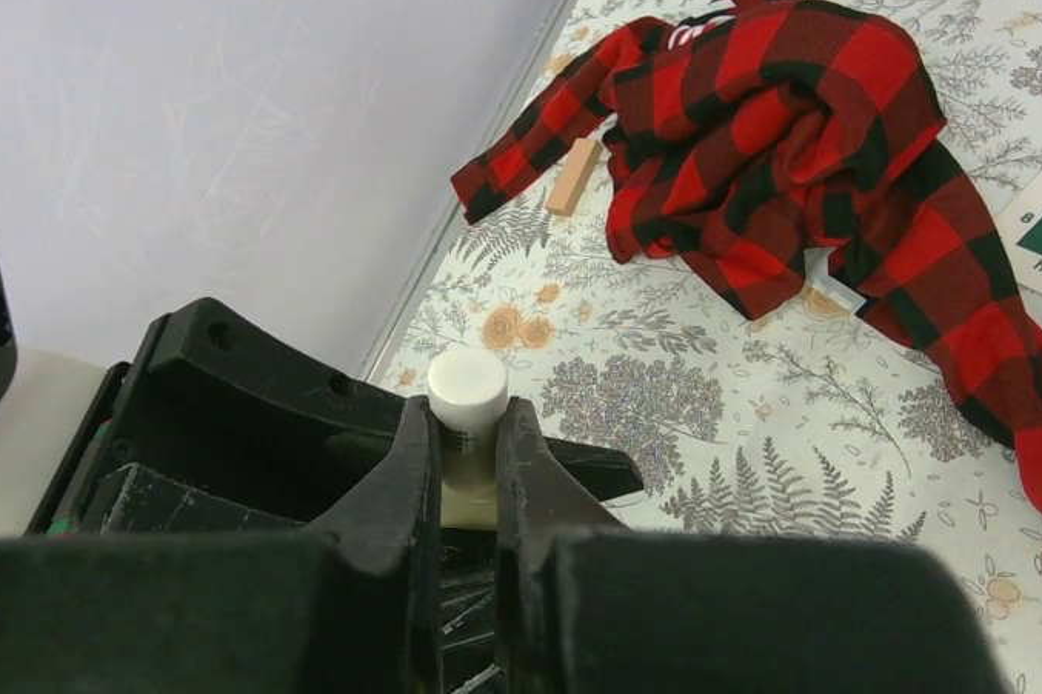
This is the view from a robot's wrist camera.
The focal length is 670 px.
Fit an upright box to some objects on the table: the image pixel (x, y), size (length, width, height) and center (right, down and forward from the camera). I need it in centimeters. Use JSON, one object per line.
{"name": "wooden block", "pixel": [579, 163], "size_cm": [7.7, 2.5, 1.5], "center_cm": [5.2, -15.8, 63.0]}

